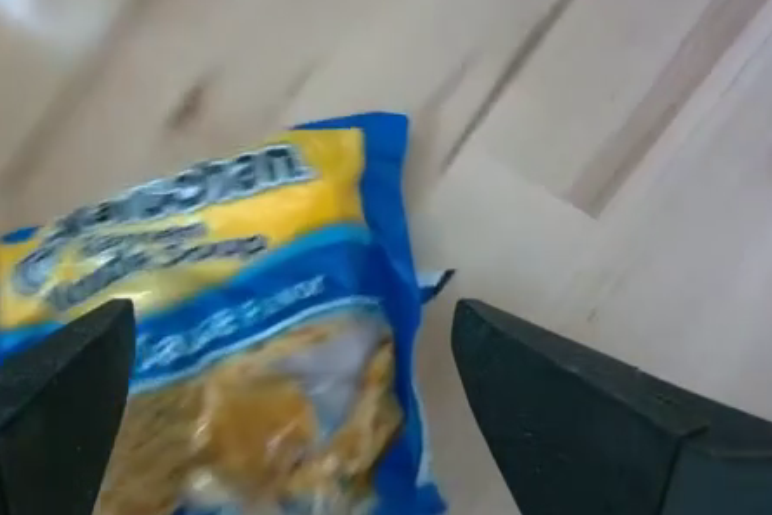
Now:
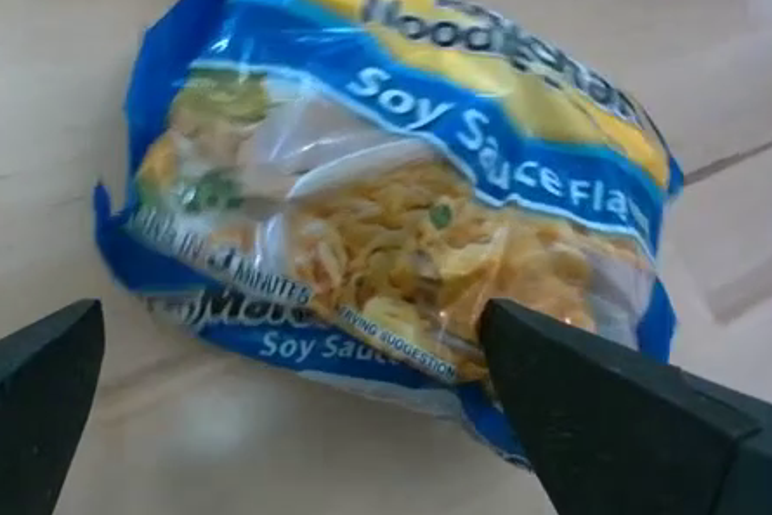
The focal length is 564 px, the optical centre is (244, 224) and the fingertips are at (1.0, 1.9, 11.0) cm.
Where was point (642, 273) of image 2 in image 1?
[332, 337]
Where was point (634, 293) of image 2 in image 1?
[322, 365]
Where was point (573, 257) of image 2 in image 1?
[261, 375]
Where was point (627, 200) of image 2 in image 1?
[286, 288]
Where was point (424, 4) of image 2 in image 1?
[76, 267]
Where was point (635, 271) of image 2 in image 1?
[316, 346]
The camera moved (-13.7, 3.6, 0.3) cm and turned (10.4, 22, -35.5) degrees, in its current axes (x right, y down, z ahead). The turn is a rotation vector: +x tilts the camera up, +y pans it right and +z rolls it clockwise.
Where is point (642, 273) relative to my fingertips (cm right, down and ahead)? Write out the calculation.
Same point in image 1: (332, 337)
Lens distortion: small
Corrected for the turn = (332, 337) rotated by (-10.4, -22, 35.5) degrees = (-1, 414)
Shift in x = -1 - 642 = -643 px
Pixels from centre = -1 - 244 = -245 px
Depth = (focal length × move right - pixels from centre × move ahead) / shift = (564 × (-13.7) - (-245) × 0.3) / (-643) = (-7726.8 - (-73.5)) / (-643) = -7653.3 / (-643) = 11.9 cm
Right of the camera = (x - centre x) × depth / focal length = (642 - 244) × 11.9 / 564 = 8.4 cm
Down from the camera = (y - centre y) × depth / focal length = (273 - 224) × 11.9 / 564 = 1.0 cm
From the fingertips = (right, down, depth) - fingertips = (8.4, 1.0, 11.9) - (1.0, 1.9, 11.0) = (7.4, -0.9, 0.9) cm
Between the fingers? no
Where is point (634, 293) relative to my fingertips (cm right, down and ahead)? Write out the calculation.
Same point in image 1: (322, 365)
Lens distortion: small
Corrected for the turn = (322, 365) rotated by (-10.4, -22, 35.5) degrees = (-31, 437)
Shift in x = -31 - 634 = -665 px
Pixels from centre = -31 - 244 = -275 px
Depth = (focal length × move right - pixels from centre × move ahead) / shift = (564 × (-13.7) - (-275) × 0.3) / (-665) = (-7726.8 - (-82.5)) / (-665) = -7644.3 / (-665) = 11.5 cm
Right of the camera = (x - centre x) × depth / focal length = (634 - 244) × 11.5 / 564 = 8.0 cm
Down from the camera = (y - centre y) × depth / focal length = (293 - 224) × 11.5 / 564 = 1.4 cm
From the fingertips = (right, down, depth) - fingertips = (8.0, 1.4, 11.5) - (1.0, 1.9, 11.0) = (7.0, -0.5, 0.5) cm
Between the fingers? no
